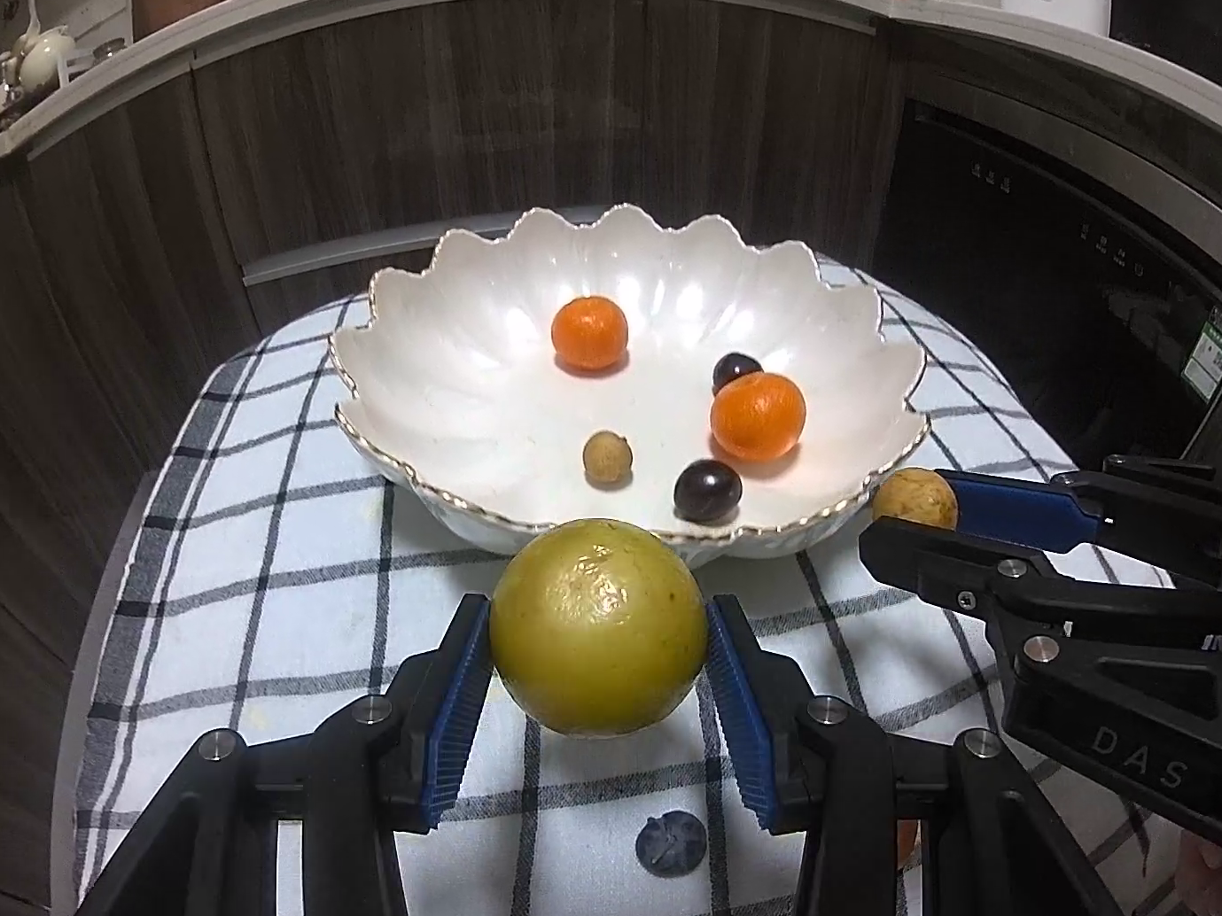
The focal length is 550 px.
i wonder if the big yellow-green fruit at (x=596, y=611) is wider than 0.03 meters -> yep
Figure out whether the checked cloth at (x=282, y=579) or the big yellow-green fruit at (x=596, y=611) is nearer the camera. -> The big yellow-green fruit.
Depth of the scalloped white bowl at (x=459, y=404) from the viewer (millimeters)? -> The camera is 287 millimeters from the scalloped white bowl at (x=459, y=404).
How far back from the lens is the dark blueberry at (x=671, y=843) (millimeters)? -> I'd estimate 135 millimeters.
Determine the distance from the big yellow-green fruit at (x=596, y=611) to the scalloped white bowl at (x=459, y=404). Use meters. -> approx 0.213 meters
